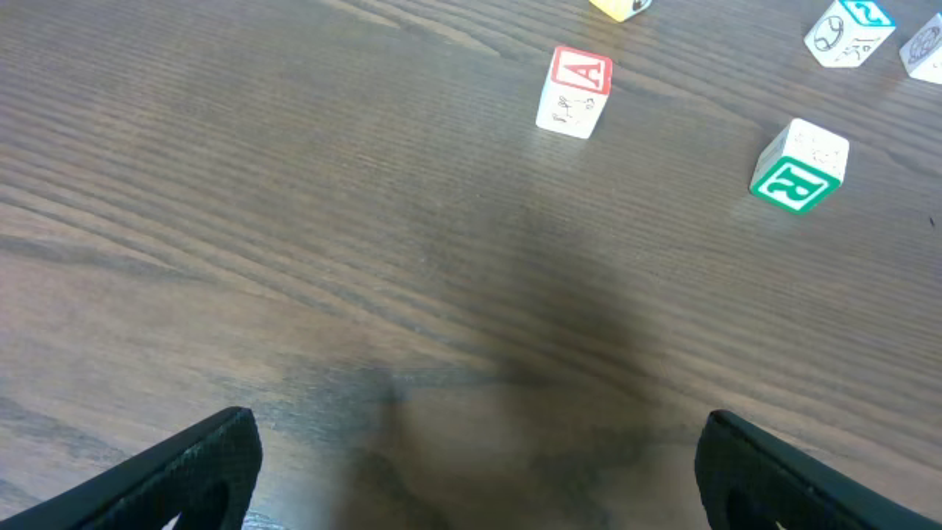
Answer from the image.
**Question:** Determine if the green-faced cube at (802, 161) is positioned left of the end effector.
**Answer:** No.

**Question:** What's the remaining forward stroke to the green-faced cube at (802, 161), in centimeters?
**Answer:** That'd be 15.5 cm.

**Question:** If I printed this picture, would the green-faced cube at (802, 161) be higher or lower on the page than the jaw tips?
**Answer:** In the picture, the green-faced cube at (802, 161) appears higher than the jaw tips.

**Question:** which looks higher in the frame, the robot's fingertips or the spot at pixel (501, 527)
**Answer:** In the frame, the robot's fingertips appear higher than the spot at pixel (501, 527).

